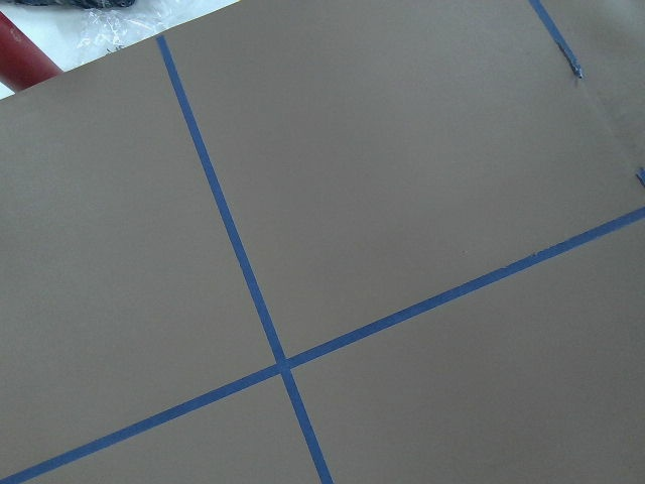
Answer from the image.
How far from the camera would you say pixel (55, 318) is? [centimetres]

Roughly 46.8cm.

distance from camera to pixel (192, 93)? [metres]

Roughly 0.514m.

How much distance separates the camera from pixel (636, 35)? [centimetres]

Depth: 49.7cm.

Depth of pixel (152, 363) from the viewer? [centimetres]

I'd say 45.3cm.

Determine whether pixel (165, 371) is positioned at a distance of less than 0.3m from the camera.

no

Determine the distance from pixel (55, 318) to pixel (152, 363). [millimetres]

approx 112mm

